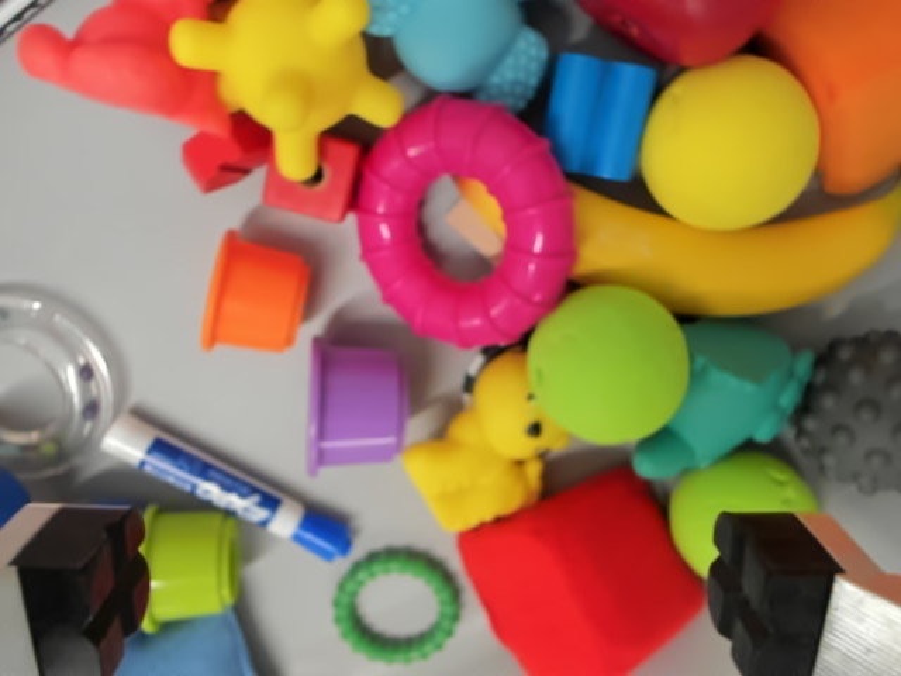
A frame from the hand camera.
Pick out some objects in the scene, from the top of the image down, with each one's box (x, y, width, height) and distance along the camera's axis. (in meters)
- yellow ball: [641, 55, 178, 176]; 0.247 m
- pink ring toy: [356, 97, 218, 251]; 0.250 m
- red cube: [183, 113, 89, 80]; 0.269 m
- red cube: [263, 134, 99, 89]; 0.274 m
- yellow banana: [458, 179, 443, 138]; 0.278 m
- orange cup: [201, 231, 109, 121]; 0.276 m
- lime green ball: [528, 286, 162, 159]; 0.249 m
- gray spiky ball: [795, 330, 106, 163]; 0.279 m
- purple cup: [307, 338, 101, 138]; 0.281 m
- blue dry erase marker: [101, 413, 250, 148]; 0.321 m
- lime green ball: [669, 452, 149, 125]; 0.298 m
- red cube: [458, 468, 246, 208]; 0.299 m
- lime green cup: [141, 506, 98, 128]; 0.313 m
- green ring: [334, 549, 126, 114]; 0.362 m

